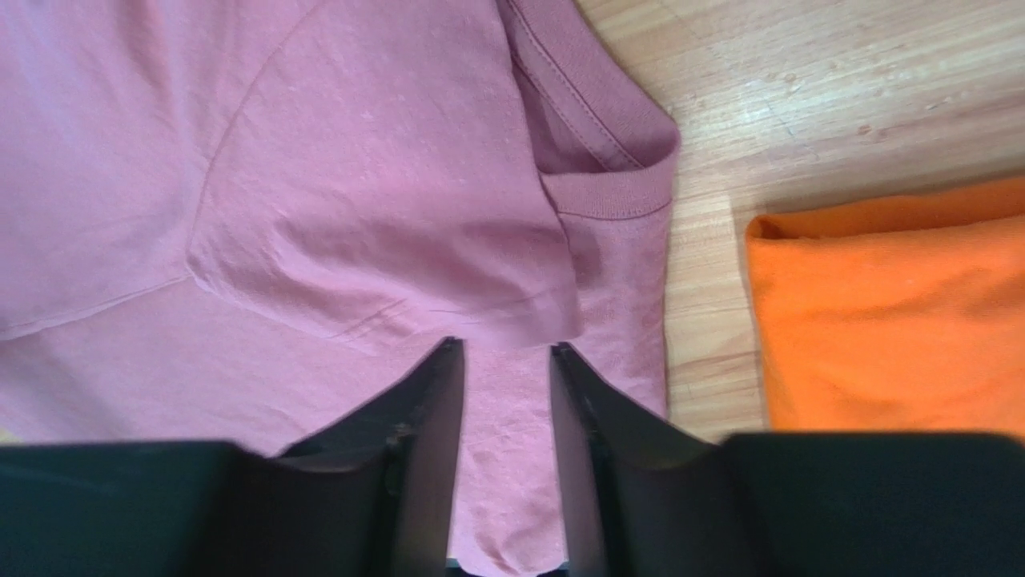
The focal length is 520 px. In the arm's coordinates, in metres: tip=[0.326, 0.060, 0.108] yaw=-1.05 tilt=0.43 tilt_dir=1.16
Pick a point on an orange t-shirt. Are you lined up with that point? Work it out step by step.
Orange t-shirt: pixel (887, 275)
Where the gripper would land: (556, 230)
Error right in the picture ≈ 0.114 m
Error up in the picture ≈ 0.007 m (measured in the arm's xy plane; from this camera angle, the point appears below the landing spot)
Picture right, in the arm's axes = (cos(yaw), sin(yaw)) = (cos(-1.05), sin(-1.05)) = (0.498, -0.867)
Picture up, in the arm's axes = (-sin(yaw), cos(yaw)) = (0.867, 0.498)
Move = error right * picture right + error up * picture up = 0.114 * (0.498, -0.867) + 0.007 * (0.867, 0.498) = (0.063, -0.095) m
Goal = tip + move = (0.326, 0.060) + (0.063, -0.095) = (0.389, -0.035) m
Distance to move = sqrt(0.063^2 + (-0.095)^2) = 0.114 m
Lined up (within 0.02 m)? 0.114 >= 0.02, so no
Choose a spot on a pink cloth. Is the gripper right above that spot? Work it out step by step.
Pink cloth: pixel (322, 183)
Where the gripper would land: (556, 230)
Error right in the picture ≈ -0.116 m
Error up in the picture ≈ 0.008 m
Picture right, in the arm's axes = (cos(yaw), sin(yaw)) = (cos(-1.05), sin(-1.05)) = (0.498, -0.867)
Picture up, in the arm's axes = (-sin(yaw), cos(yaw)) = (0.867, 0.498)
Move = error right * picture right + error up * picture up = -0.116 * (0.498, -0.867) + 0.008 * (0.867, 0.498) = (-0.051, 0.105) m
Goal = tip + move = (0.326, 0.060) + (-0.051, 0.105) = (0.275, 0.165) m
Distance to move = sqrt((-0.051)^2 + 0.105^2) = 0.117 m
Lined up (within 0.02 m)? 0.117 >= 0.02, so no
